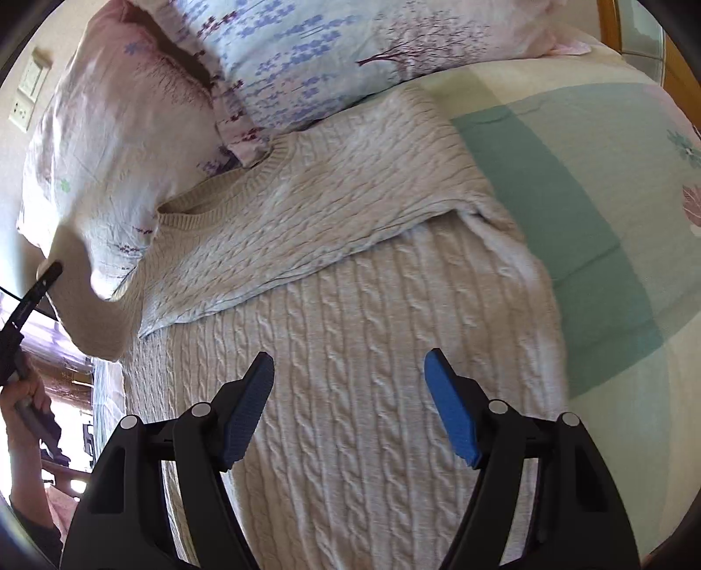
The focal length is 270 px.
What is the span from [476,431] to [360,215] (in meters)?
0.121

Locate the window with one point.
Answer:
(70,407)

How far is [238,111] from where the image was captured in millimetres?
249

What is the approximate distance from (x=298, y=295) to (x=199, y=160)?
0.247m

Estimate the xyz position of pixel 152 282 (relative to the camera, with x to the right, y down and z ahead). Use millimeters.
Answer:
(-236, -6, 266)

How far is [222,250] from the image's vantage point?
0.206m

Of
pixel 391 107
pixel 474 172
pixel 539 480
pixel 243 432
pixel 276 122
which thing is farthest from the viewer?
pixel 276 122

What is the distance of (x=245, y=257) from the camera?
18.5 cm

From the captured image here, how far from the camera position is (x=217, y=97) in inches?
9.08

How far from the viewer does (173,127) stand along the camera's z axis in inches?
8.58

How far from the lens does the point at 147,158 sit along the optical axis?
0.747 feet

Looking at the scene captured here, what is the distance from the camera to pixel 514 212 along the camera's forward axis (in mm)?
116

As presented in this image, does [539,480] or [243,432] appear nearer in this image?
[539,480]

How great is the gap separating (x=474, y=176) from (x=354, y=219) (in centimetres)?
7.0

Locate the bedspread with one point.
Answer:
(613, 219)

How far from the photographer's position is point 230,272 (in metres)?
0.186

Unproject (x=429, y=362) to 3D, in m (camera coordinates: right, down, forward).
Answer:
(0.032, 0.029, 0.100)

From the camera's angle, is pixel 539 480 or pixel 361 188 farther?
pixel 361 188

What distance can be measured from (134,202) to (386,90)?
0.341 meters

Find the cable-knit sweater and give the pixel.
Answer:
[359,350]
